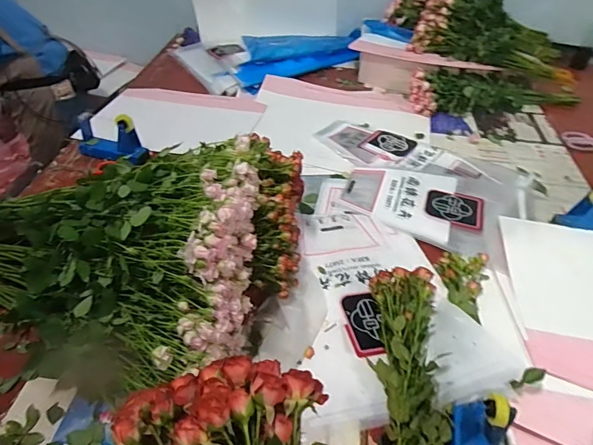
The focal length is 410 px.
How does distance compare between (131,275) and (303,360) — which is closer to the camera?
(131,275)

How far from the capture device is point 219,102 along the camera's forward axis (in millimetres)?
1483

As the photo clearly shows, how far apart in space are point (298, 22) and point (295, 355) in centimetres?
174.5

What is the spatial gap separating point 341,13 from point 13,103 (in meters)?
1.46

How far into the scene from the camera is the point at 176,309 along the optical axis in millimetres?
659

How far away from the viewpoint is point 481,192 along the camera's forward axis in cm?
113.1

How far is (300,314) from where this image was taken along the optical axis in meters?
0.77

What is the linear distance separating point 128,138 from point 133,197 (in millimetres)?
497

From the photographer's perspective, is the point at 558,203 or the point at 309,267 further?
the point at 558,203

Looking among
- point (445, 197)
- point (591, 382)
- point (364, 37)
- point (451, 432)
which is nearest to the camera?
point (451, 432)

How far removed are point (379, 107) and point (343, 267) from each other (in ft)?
2.56

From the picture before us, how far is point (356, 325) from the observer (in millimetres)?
812

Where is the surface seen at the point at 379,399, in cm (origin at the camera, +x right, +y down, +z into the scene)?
(13.9, 30.1, 71.5)

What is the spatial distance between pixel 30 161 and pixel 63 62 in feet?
1.33

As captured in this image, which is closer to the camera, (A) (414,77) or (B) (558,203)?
(B) (558,203)

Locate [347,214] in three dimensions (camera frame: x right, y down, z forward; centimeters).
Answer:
(12.5, -2.0, 105.6)

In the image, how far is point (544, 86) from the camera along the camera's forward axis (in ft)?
5.48

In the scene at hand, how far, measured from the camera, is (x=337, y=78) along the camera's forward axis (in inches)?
65.68

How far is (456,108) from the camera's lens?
146.9cm

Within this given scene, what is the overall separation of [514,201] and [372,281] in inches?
19.47

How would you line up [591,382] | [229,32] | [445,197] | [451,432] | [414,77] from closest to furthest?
1. [451,432]
2. [591,382]
3. [445,197]
4. [414,77]
5. [229,32]

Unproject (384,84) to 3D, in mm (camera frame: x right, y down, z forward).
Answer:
(329, -526, 1601)

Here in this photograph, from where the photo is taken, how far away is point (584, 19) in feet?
6.26
